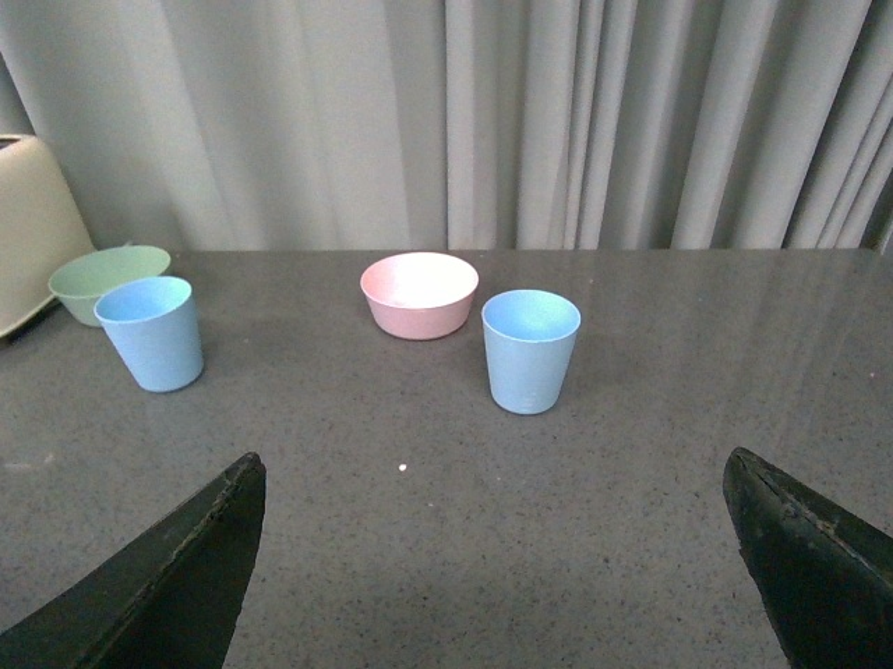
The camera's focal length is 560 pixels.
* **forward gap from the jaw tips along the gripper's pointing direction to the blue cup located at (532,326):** 347 millimetres
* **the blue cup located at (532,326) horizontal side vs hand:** Right
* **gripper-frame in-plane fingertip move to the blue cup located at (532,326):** Right 64 millimetres, down 160 millimetres
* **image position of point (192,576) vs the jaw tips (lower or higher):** Lower
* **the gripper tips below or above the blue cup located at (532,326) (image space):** Below
